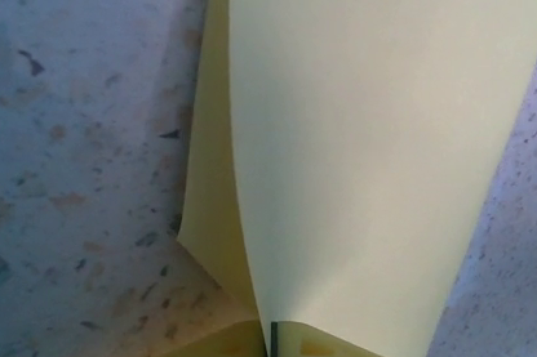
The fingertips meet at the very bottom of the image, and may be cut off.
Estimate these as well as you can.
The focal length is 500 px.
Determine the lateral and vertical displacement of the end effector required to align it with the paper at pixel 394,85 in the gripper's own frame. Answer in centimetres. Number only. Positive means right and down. +2.4, -4.1
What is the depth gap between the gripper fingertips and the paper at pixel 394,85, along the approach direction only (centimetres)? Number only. 2.9
